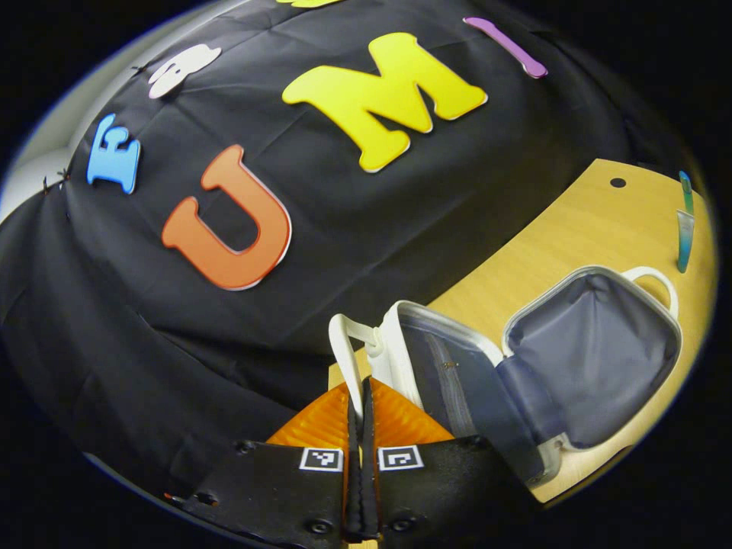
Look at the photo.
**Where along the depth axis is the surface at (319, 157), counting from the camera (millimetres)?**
Roughly 383 mm.

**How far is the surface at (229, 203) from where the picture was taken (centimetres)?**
The depth is 40.1 cm.

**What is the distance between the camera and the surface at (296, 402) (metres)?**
I'd estimate 0.607 m.

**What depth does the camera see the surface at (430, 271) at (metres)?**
Its depth is about 0.500 m.

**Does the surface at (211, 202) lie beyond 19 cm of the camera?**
Yes.

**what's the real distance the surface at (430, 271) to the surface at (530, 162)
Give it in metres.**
Approximately 0.387 m.

